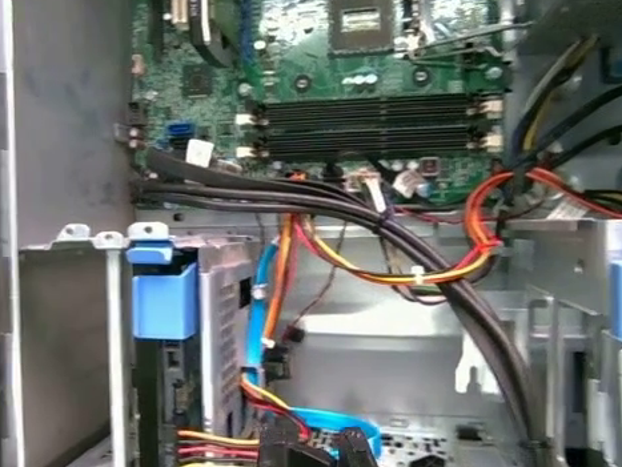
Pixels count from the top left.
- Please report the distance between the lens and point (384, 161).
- Roughly 331mm
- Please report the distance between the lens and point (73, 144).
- Roughly 298mm
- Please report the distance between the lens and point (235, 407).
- Roughly 261mm
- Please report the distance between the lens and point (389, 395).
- Roughly 356mm
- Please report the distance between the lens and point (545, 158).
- Roughly 323mm
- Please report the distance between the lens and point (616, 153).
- Roughly 329mm
